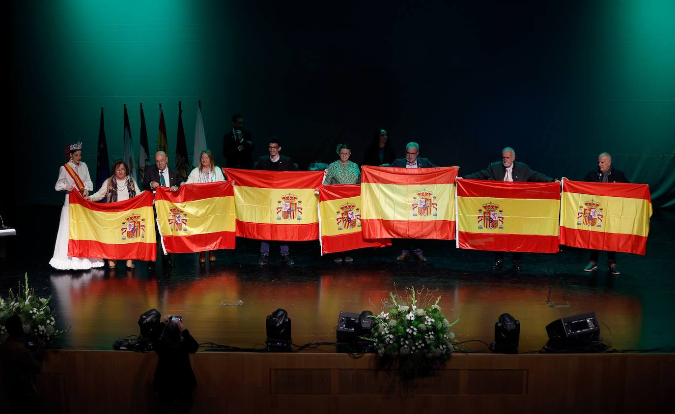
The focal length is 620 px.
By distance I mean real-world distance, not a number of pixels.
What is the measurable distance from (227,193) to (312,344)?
3.32 meters

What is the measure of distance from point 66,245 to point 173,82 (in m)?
5.03

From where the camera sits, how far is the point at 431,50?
11.5 m

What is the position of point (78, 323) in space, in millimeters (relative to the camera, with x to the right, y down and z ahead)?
(-2487, 1117, 6000)

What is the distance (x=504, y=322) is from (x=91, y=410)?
11.5ft

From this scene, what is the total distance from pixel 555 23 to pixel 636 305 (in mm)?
6645

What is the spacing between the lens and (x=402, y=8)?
11.4 metres

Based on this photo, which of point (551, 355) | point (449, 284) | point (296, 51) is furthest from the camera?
point (296, 51)

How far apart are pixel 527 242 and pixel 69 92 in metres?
9.34

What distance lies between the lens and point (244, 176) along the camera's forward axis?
26.8 feet

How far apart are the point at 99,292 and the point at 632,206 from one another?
641cm

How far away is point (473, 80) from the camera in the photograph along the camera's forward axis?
1161 cm

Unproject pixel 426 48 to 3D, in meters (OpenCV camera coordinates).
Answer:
(1.63, -2.92, 11.49)

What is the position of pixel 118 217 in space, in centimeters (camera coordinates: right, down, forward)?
(-277, 13, 789)

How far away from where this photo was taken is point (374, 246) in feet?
27.2

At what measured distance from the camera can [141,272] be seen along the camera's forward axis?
7.87 meters

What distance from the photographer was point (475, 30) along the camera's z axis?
11.4m

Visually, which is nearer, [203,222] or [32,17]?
[203,222]

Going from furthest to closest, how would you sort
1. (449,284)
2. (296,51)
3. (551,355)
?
1. (296,51)
2. (449,284)
3. (551,355)

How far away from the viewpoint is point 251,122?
39.1 feet

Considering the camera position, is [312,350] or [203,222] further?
[203,222]

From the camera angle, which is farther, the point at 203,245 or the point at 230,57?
the point at 230,57

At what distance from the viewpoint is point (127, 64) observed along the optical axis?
12125 millimetres
